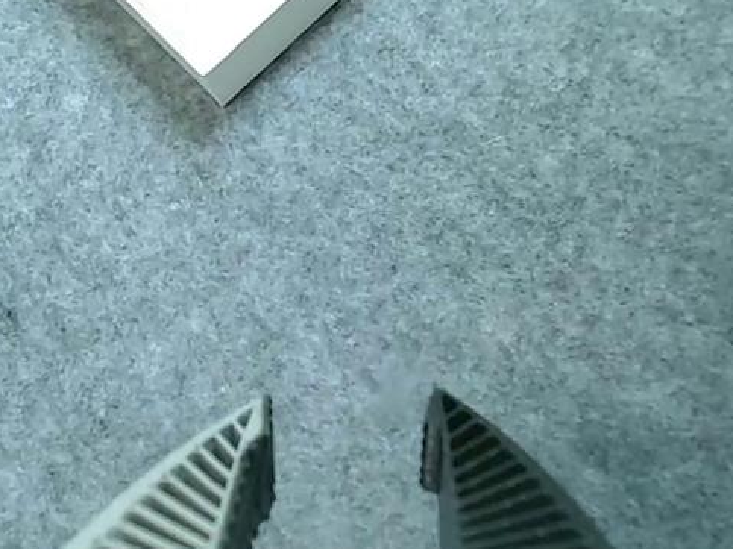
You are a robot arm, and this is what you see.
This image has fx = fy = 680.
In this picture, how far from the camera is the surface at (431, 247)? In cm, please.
21.9cm.
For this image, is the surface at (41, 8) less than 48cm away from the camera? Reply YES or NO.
YES.
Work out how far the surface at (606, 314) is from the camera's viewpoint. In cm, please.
20.9cm.
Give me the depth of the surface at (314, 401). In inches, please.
8.4in.
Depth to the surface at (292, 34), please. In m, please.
0.236m.
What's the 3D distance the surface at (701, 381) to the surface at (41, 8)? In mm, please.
258mm.
